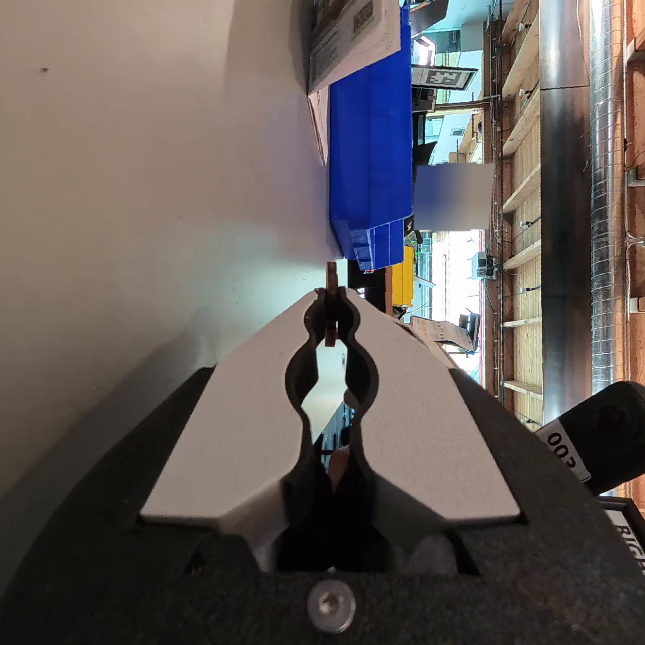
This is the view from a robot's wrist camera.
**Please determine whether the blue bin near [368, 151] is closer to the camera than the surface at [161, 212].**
No

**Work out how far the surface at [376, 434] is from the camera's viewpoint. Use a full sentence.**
The surface at [376, 434] appears at a camera distance of 3.0 inches.

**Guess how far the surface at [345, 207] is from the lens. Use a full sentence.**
From the viewpoint of this photo, the surface at [345, 207] is 19.4 inches away.

